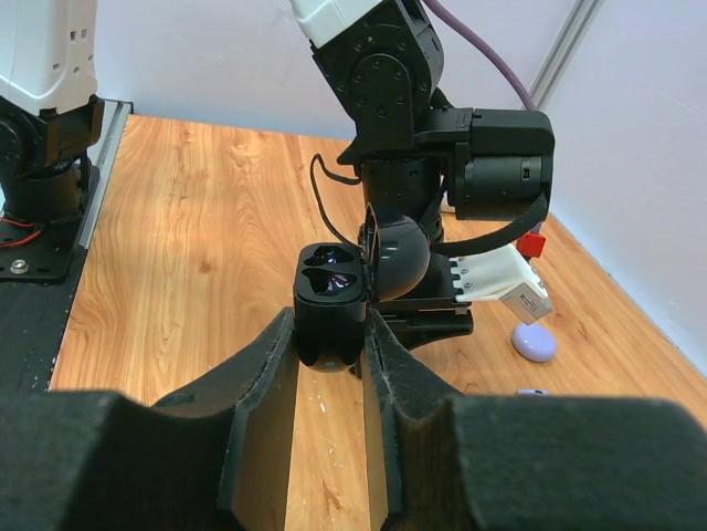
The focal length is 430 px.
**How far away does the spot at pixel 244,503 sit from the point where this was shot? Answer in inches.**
Roughly 2.7 inches.

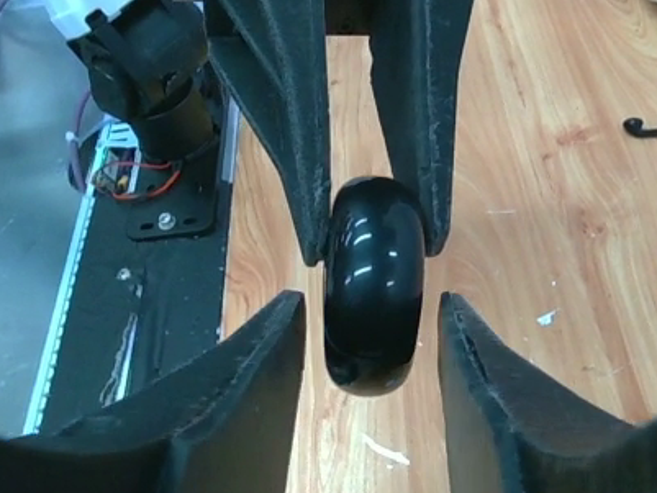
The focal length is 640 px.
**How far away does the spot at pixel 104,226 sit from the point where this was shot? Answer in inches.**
Roughly 21.1 inches.

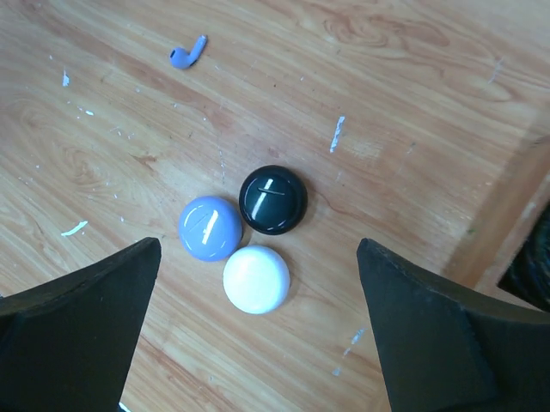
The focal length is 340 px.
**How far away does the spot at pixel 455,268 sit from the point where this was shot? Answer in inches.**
Roughly 8.4 inches.

